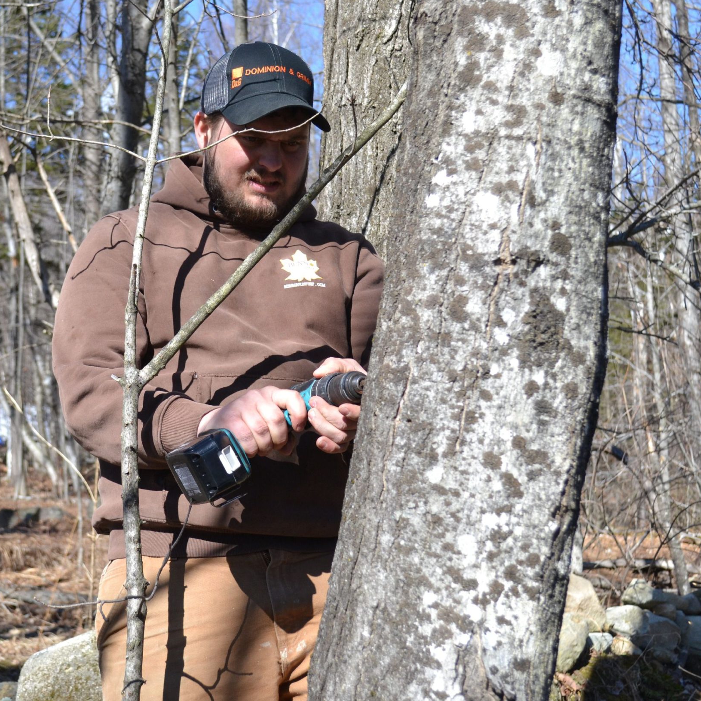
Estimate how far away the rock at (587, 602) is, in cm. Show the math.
Opposite edges: (588, 580), (588, 630)
Real span ≈ 26.7 cm
Span in the image = 630 - 580 = 50 px
Focal length ≈ 840 px
Depth = focal length * real span / span in the image = 840 * 26.7 / 50 = 448.6 cm
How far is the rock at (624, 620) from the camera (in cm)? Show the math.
Opposite edges: (606, 620), (647, 620)
Real span ≈ 22.2 cm
Span in the image = 647 - 606 = 41 px
Depth = focal length * real span / span in the image = 840 * 22.2 / 41 = 454.8 cm
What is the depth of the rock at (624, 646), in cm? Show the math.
Opposite edges: (610, 650), (642, 650)
Real span ≈ 16.5 cm
Span in the image = 642 - 610 = 32 px
Depth = focal length * real span / span in the image = 840 * 16.5 / 32 = 433.1 cm
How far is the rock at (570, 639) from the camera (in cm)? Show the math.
Opposite edges: (572, 613), (565, 672)
Real span ≈ 28.5 cm
Span in the image = sqrt((572 - 565)^2 + (672 - 613)^2) = 59 px
Depth = focal length * real span / span in the image = 840 * 28.5 / 59 = 405.8 cm
